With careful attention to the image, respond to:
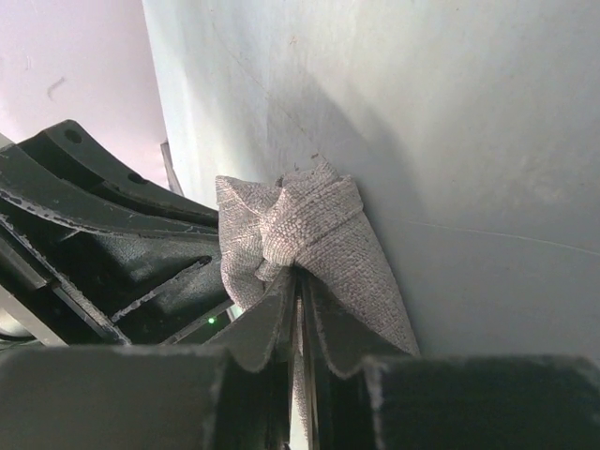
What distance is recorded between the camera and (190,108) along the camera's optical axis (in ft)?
1.07

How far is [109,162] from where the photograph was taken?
0.18 m

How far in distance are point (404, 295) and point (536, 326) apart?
4.2 cm

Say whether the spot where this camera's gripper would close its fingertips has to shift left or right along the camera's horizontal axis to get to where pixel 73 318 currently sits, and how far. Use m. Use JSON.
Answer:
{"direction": "left", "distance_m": 0.092}

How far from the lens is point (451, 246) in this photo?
9.0cm

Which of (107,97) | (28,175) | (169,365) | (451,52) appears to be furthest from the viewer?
(107,97)

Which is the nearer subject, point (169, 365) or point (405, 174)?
point (169, 365)

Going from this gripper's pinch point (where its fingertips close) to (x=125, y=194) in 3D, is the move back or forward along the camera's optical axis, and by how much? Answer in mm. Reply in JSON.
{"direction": "forward", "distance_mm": 24}

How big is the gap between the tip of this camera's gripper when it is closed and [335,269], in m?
0.04

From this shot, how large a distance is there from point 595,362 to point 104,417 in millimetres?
73

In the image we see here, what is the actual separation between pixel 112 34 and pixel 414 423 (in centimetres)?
57.4

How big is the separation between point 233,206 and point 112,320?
72 millimetres

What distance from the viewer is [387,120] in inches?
3.85

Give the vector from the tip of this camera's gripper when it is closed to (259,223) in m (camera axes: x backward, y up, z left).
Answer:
(0.020, 0.017, 0.013)

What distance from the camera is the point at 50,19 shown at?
1.483ft

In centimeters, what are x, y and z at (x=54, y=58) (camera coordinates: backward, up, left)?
(-48.4, 20.0, 29.5)

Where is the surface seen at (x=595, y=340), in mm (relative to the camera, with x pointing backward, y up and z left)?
(-64, -19, -48)

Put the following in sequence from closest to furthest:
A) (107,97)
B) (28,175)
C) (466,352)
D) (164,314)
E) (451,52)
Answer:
(451,52), (466,352), (28,175), (164,314), (107,97)

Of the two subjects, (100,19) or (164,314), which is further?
(100,19)

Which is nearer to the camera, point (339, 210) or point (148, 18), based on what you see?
point (339, 210)

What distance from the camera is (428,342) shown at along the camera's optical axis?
108 millimetres

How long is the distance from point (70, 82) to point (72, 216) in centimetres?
45.4

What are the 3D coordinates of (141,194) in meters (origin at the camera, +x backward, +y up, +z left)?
(-0.176, 0.013, 0.069)

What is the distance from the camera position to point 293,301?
0.11m

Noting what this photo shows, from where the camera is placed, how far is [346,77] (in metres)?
0.11

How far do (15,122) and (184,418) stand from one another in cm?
62.2

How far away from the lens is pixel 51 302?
161 millimetres
